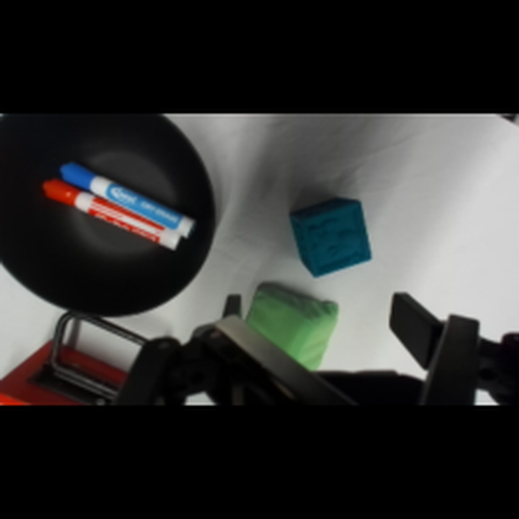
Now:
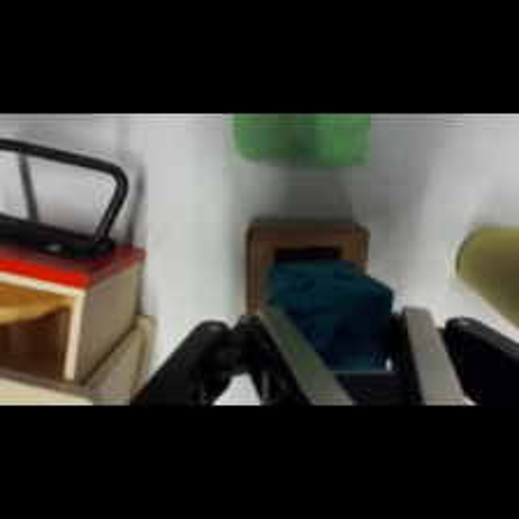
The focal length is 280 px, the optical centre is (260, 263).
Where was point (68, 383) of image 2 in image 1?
out of view
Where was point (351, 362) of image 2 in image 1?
out of view
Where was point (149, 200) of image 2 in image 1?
hidden
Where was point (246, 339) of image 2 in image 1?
on the gripper
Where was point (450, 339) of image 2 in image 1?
on the gripper
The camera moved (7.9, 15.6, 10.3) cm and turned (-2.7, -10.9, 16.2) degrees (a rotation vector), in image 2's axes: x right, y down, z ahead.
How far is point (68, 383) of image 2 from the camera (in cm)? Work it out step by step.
Same point in image 1: out of view, so can't triangulate
Depth by eye ≈ 17.1 cm
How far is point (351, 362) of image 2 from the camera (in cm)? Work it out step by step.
Same point in image 1: out of view, so can't triangulate
Depth by eye ≈ 12.6 cm
